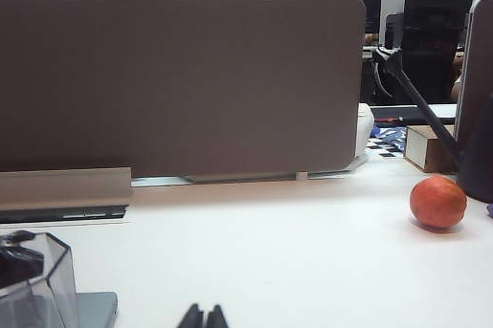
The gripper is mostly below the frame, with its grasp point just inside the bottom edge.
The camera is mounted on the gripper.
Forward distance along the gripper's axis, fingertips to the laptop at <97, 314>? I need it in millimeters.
220 millimetres.

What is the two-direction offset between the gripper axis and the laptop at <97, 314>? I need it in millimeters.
144 millimetres to the left, 279 millimetres down.

